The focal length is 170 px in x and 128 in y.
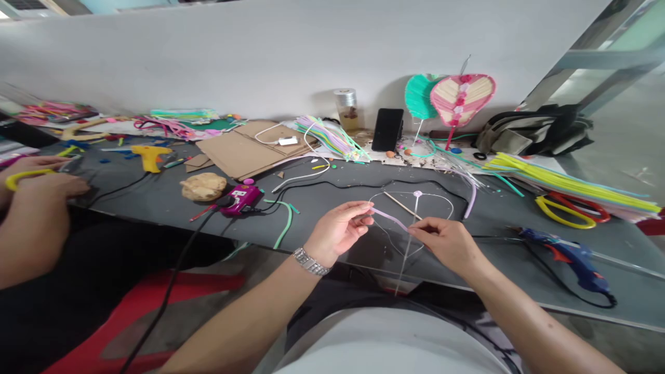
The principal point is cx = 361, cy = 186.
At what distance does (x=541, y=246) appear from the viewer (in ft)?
1.054

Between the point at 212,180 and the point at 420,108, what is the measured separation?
2.044ft

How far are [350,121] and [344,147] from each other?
0.188m

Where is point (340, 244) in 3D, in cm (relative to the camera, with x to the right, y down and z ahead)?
(-3.2, 11.7, 25.7)

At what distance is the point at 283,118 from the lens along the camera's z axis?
712 millimetres

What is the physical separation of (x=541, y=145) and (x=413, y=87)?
0.412 m

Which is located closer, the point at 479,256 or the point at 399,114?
the point at 479,256

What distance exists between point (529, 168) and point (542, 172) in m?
0.029

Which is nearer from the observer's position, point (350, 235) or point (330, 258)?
point (330, 258)

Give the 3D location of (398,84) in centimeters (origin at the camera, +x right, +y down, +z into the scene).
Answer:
(11.6, -43.1, 54.0)

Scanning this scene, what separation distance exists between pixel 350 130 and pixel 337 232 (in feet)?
1.859

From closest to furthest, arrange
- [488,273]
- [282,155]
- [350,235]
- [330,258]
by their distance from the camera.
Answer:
[488,273] → [330,258] → [350,235] → [282,155]

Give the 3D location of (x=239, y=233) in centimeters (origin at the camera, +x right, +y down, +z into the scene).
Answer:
(-27.3, 13.9, 37.8)

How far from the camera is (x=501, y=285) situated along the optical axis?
19.5 cm

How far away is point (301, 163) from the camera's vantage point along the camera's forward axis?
1.766 feet

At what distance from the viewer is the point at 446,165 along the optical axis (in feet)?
1.617

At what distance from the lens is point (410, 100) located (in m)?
0.488

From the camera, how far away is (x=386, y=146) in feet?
1.720

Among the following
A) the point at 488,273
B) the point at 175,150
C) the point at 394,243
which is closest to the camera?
the point at 488,273

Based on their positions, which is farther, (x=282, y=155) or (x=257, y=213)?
(x=282, y=155)

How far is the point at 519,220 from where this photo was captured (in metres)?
0.369

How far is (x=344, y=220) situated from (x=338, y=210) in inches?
1.75

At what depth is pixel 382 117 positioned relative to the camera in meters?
0.511
